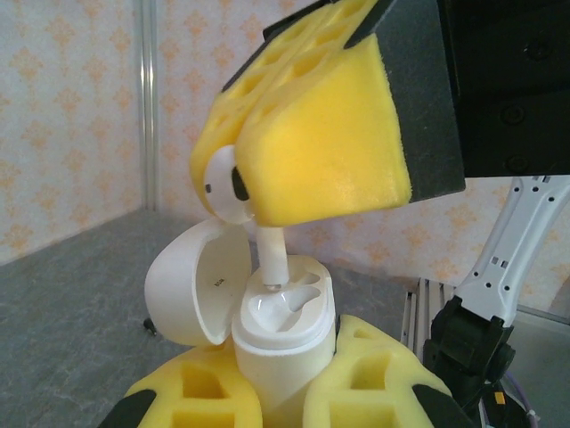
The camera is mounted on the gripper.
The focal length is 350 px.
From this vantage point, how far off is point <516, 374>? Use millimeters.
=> About 541 millimeters from the camera.
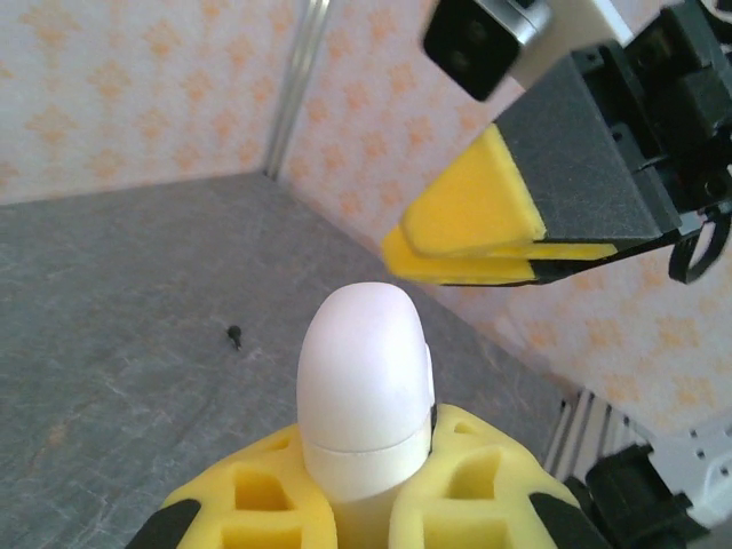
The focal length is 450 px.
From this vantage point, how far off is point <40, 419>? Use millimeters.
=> About 381 millimeters from the camera.
